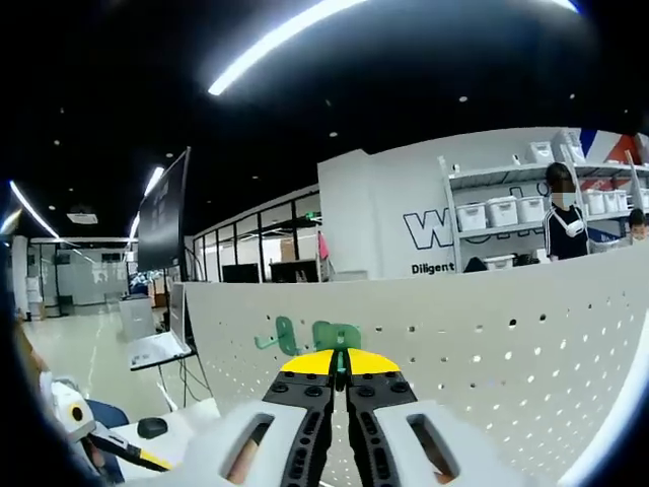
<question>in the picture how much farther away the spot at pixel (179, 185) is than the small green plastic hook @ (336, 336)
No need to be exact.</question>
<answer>37 cm</answer>
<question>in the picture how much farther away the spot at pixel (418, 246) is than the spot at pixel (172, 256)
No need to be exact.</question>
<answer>200 cm</answer>
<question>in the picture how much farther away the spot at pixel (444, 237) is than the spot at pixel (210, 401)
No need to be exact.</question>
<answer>190 cm</answer>
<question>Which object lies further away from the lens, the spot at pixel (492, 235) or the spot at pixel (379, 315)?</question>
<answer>The spot at pixel (492, 235)</answer>
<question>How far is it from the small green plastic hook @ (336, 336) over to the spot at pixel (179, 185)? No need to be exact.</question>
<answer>64 cm</answer>
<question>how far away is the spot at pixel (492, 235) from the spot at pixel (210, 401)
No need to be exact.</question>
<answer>263 cm</answer>
